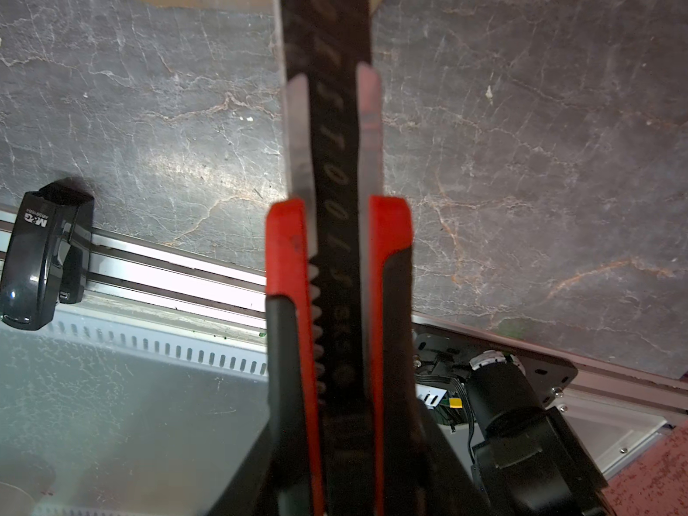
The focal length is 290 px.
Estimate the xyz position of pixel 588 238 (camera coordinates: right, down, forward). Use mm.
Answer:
(219, -17, 264)

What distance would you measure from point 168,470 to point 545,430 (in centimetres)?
46.3

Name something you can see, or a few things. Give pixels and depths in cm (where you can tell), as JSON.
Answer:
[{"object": "black stapler", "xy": [45, 260], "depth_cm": 21.1}, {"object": "red-and-black utility knife", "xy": [335, 187]}]

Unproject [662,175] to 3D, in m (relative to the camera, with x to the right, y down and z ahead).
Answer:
(0.260, -0.063, 0.238)

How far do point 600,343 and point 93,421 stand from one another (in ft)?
1.943

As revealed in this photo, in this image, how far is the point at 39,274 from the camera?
0.697 ft

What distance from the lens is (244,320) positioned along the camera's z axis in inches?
11.57

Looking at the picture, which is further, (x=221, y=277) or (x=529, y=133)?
(x=221, y=277)

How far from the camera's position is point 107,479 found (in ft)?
1.376

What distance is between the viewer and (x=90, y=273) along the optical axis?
0.269 metres

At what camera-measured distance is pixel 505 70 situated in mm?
199

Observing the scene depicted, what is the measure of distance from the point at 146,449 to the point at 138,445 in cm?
1.3

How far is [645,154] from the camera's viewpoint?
22.9cm

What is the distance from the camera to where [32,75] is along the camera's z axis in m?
0.192

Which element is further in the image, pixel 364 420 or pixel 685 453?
pixel 685 453

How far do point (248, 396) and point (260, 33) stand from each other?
332 millimetres

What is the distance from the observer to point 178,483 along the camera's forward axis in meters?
0.431
